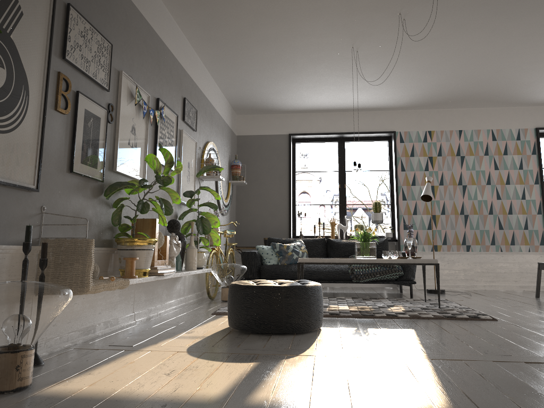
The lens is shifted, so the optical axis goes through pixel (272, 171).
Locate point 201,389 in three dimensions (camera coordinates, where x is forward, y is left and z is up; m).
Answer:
(1.97, 0.30, -0.91)

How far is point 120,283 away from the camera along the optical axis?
2894 mm

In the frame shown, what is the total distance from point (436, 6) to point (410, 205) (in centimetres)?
389

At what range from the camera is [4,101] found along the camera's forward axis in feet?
7.55

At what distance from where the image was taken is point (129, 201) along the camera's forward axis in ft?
12.5

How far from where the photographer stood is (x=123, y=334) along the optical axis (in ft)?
10.8

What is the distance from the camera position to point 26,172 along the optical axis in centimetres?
246

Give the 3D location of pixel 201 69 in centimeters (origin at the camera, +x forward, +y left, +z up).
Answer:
(608, 91, 132)

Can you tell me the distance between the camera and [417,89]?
7075 mm

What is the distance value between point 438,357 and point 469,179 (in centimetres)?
578

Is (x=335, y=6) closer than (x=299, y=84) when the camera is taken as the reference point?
Yes

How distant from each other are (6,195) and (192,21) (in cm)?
323

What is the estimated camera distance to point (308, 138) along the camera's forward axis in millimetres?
8423

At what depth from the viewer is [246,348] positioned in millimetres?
2816

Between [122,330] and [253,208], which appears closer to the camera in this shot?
[122,330]

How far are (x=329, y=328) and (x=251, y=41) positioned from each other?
340cm

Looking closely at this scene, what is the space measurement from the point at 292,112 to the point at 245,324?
540 cm

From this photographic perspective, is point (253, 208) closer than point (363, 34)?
No

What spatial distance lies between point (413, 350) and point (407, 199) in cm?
531

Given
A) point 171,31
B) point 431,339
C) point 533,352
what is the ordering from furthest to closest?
point 171,31
point 431,339
point 533,352

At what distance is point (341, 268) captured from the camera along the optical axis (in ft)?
20.3

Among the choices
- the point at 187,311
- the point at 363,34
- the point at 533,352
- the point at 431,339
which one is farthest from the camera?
the point at 363,34

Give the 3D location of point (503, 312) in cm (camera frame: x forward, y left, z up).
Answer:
(460, -227, -138)
